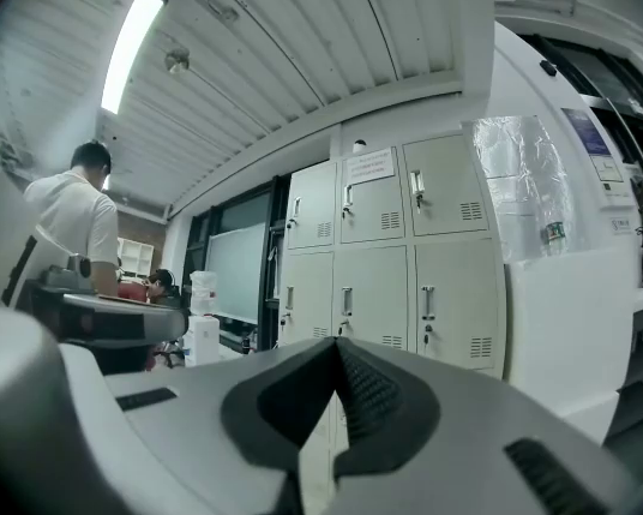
farther from camera: pixel (230, 138) than pixel (446, 184)?

Yes.

Between pixel (446, 184) and pixel (301, 282), what's the distance?

71.7 centimetres.

Tell me if pixel (407, 149) is nearer to the camera than 100 centimetres.

Yes.

Estimate how far from the lens pixel (185, 357) is.

159.8 centimetres.

How far does pixel (469, 186) sit from pixel (230, 138)?

252.0 centimetres.

